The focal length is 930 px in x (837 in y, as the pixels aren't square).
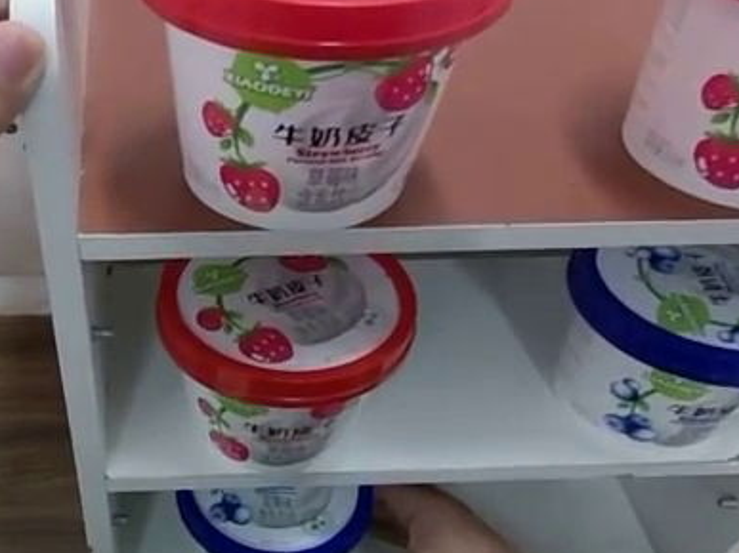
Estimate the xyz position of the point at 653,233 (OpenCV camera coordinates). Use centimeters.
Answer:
(8.4, -1.4, 31.0)

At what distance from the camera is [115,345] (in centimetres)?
41.1

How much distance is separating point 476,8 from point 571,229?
9.1 cm

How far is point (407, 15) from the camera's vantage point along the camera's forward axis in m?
0.228

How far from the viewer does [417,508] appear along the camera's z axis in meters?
0.470

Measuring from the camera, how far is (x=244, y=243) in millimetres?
279

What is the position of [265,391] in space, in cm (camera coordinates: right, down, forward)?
(-3.9, 4.8, 34.8)

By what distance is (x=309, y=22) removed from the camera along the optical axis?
0.221 m

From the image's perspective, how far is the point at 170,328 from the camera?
339 millimetres

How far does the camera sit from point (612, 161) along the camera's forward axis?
324 mm

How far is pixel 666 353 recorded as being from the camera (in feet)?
1.233

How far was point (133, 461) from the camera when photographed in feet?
1.223

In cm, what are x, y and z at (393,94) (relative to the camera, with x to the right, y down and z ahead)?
(0.5, -5.1, 24.2)
